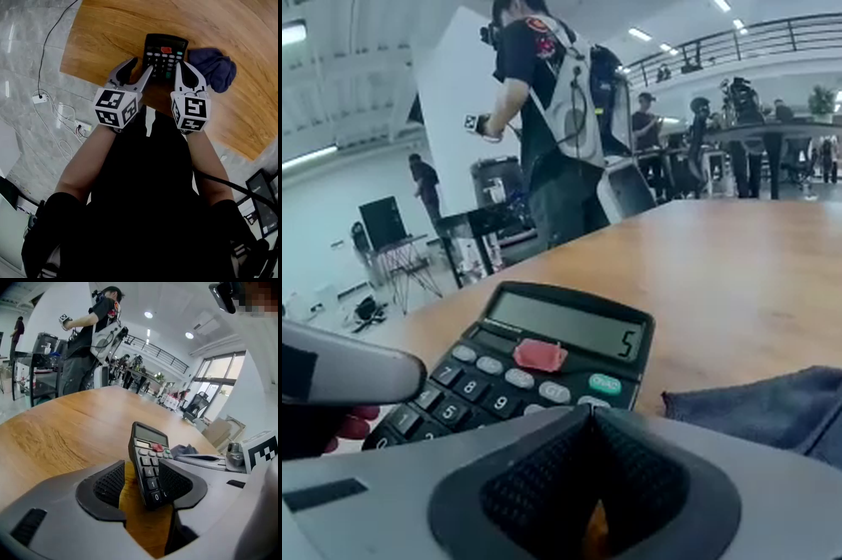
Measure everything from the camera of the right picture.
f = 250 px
[request] Tell me the distance from the viewpoint to the spot at pixel (717, 347). I need it in metres.
[reply] The distance from the camera to the spot at pixel (717, 347) is 0.160 m.
[request] Taking 6 m as the threshold, is the spot at pixel (511, 181) beyond it from the camera? Reply YES or NO.
[reply] NO
[request] So how far is the spot at pixel (802, 229) from the spot at pixel (511, 181)? I need it in metres.
[reply] The distance separating the spot at pixel (802, 229) and the spot at pixel (511, 181) is roughly 2.986 m.
[request] Is it the spot at pixel (805, 235) or the spot at pixel (436, 71) that's closer to the camera?
[reply] In the comparison between the spot at pixel (805, 235) and the spot at pixel (436, 71), the closer to the camera is the spot at pixel (805, 235).
[request] Can you estimate how far the spot at pixel (436, 71) is from the spot at pixel (717, 347)? I need it in metres.
[reply] Going straight from the spot at pixel (717, 347) to the spot at pixel (436, 71) covers 3.628 m.
[request] If you stretched a string from the spot at pixel (477, 308) straight to the spot at pixel (618, 270), how long would it be? I need it in metres.
[reply] In the real scene, the spot at pixel (477, 308) and the spot at pixel (618, 270) are separated by 0.196 m, point to point.
[request] What depth would a depth sensor at the camera report for the spot at pixel (477, 308)? I need it in metres.
[reply] The distance from the camera to the spot at pixel (477, 308) is 0.336 m.
[request] How far is the spot at pixel (618, 270) from me, looking through this camera? I need it in metres.
[reply] The spot at pixel (618, 270) sits 0.342 m from the camera.
